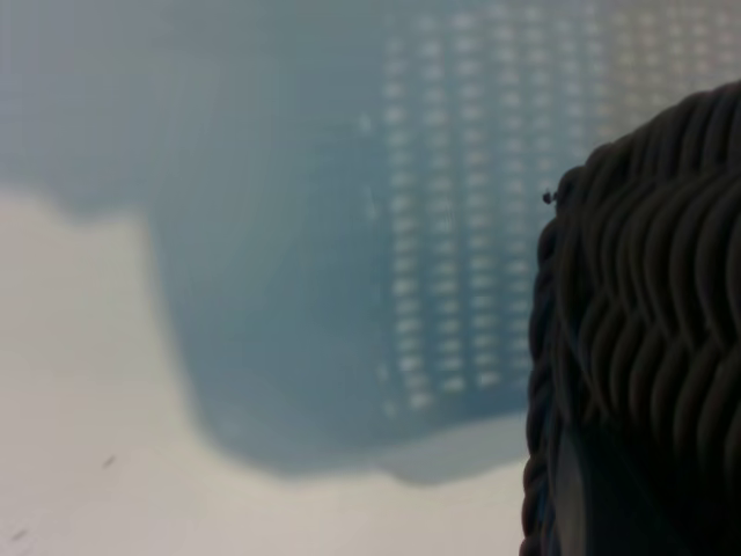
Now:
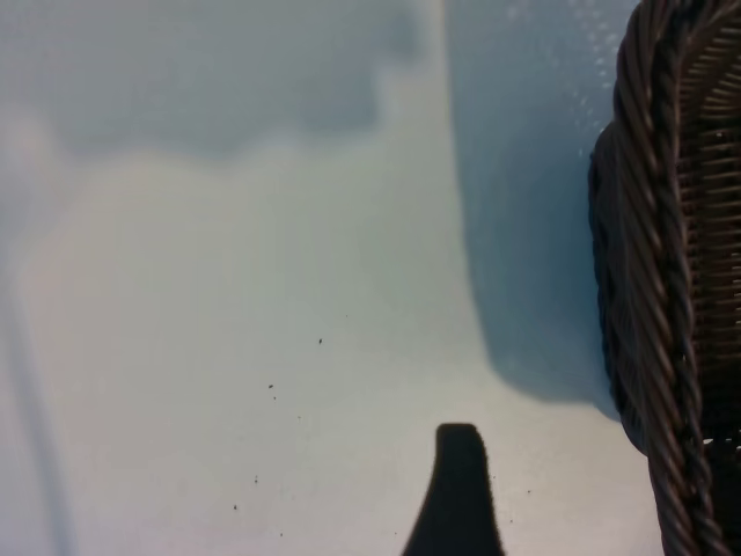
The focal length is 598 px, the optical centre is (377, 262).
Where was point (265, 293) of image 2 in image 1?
[124, 340]
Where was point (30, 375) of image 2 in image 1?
out of view
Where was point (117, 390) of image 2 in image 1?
out of view
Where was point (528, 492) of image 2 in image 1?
out of view
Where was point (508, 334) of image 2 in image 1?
[432, 409]
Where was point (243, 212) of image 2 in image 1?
[105, 223]
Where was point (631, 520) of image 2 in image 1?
out of view
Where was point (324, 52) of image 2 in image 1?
[252, 19]
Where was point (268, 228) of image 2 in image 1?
[139, 250]
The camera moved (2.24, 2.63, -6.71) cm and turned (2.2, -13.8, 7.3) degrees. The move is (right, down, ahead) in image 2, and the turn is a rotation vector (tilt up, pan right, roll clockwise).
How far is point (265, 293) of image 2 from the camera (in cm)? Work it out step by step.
Same point in image 1: (124, 340)
Lens distortion: small
With the camera's turn undone = (124, 340) rotated by (-2.2, 13.8, -7.3) degrees = (292, 379)
Shift in y = 379 - 293 = 86 px
Pixels from centre = 379 - 262 = 117 px
Depth = (focal length · move down - pixels from centre · move ahead) / shift = (598 · 2.63 - 117 · (-6.71)) / 86 = (1572.74 - (-785.07)) / 86 = 2357.81 / 86 = 27.4 cm
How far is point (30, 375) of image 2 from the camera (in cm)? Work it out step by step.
Same point in image 1: out of view, so can't triangulate
Estimated depth ≈ 26.3 cm
